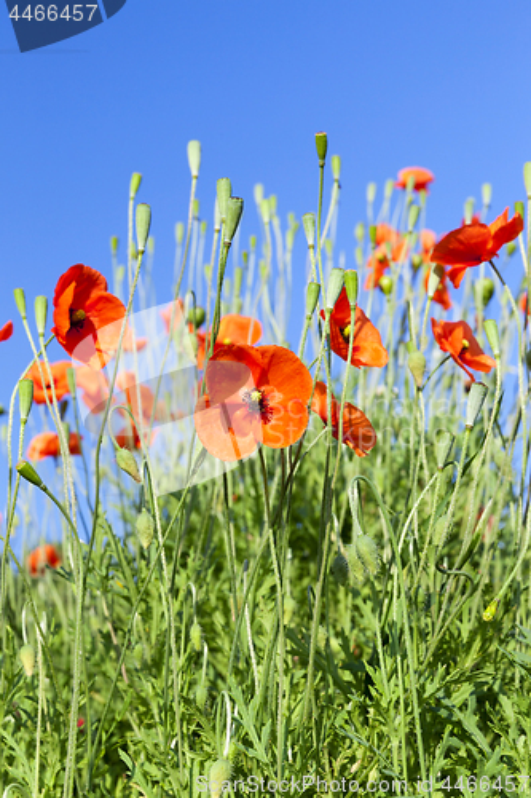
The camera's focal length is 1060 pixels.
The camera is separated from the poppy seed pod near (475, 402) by 44 centimeters.
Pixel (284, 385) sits 41 centimeters from the camera.
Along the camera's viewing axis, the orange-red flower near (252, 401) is 41 centimeters out.
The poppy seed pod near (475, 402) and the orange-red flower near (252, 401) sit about 10 centimeters from each other.
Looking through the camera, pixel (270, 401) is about 41 centimeters away.
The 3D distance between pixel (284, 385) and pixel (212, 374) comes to 3 centimeters.
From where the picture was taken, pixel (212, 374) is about 41 centimeters away.
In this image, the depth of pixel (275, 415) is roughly 41 centimeters.
